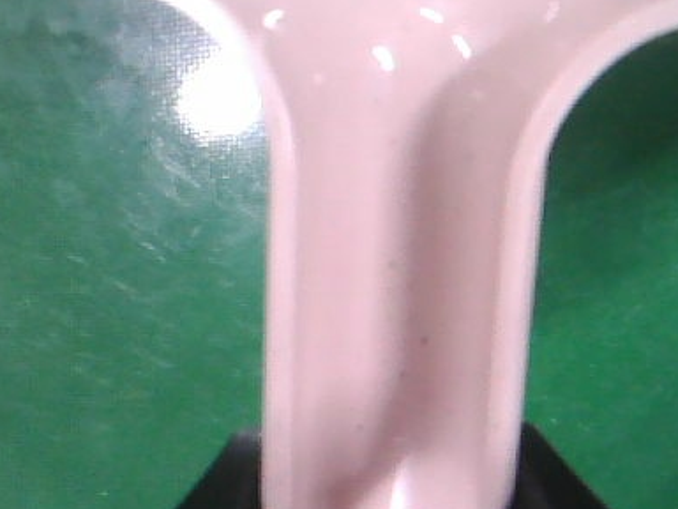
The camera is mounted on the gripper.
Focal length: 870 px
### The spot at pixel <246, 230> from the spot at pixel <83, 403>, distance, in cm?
7.4 centimetres.

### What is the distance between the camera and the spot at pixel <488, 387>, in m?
0.101 metres.

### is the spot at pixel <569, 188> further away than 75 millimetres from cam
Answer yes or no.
Yes.

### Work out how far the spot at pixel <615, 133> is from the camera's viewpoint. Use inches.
6.9 inches.

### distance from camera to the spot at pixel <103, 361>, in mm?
225 millimetres.

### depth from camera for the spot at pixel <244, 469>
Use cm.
10.1 centimetres.

